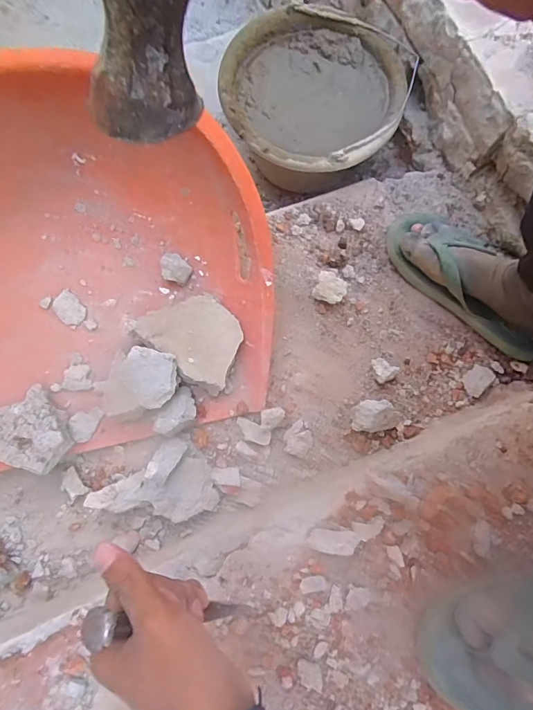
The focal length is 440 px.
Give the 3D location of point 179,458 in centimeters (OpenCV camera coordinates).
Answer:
(-10.4, 12.4, 52.3)

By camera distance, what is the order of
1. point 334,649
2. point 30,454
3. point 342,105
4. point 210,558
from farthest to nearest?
point 342,105, point 30,454, point 210,558, point 334,649

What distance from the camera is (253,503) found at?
1.749 feet

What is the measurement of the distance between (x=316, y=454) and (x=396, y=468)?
0.497ft

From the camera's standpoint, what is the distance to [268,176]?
2.418ft

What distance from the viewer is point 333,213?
620 millimetres

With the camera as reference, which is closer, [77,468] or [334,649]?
[334,649]

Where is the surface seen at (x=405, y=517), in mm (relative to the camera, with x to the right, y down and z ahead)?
(130, 153, 409)

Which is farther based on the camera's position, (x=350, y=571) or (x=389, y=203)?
(x=389, y=203)

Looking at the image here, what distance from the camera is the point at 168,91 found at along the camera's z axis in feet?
0.384

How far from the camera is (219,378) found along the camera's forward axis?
536 millimetres

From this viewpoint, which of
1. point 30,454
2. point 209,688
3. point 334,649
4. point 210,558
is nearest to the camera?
point 209,688

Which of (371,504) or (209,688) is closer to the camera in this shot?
(209,688)

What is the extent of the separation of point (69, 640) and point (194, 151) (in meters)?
0.539

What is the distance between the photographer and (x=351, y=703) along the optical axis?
1.261 feet

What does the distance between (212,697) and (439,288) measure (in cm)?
52.1

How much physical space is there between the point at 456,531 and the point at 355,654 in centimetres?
14.4

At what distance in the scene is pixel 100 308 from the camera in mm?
571

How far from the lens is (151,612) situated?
0.800 ft

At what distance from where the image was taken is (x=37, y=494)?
21.38 inches

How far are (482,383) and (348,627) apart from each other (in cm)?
33.4

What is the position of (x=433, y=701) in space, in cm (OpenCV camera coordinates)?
(14.8, 30.7, 38.8)

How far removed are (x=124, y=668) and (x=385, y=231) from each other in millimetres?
574
